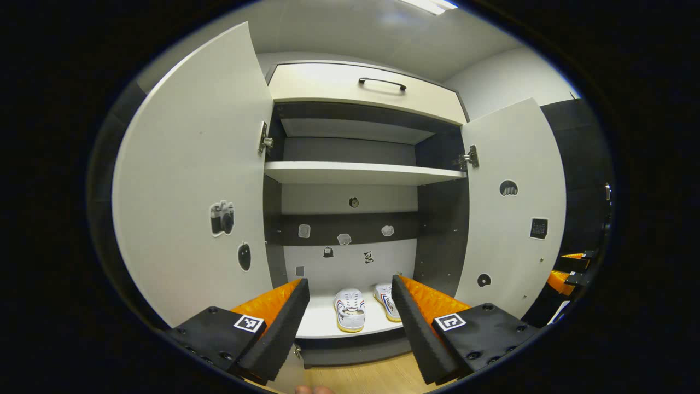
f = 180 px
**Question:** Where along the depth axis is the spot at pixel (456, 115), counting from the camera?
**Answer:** Roughly 0.370 meters.

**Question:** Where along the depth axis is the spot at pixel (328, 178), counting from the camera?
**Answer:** Roughly 0.448 meters.

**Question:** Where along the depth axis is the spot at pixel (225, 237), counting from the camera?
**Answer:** Roughly 0.142 meters.

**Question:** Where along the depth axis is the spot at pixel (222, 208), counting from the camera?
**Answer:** Roughly 0.141 meters.

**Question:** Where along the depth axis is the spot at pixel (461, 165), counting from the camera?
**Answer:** Roughly 0.404 meters.

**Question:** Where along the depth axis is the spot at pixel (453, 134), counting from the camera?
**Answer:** Roughly 0.419 meters.

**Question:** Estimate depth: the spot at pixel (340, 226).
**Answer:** Depth: 0.580 meters.

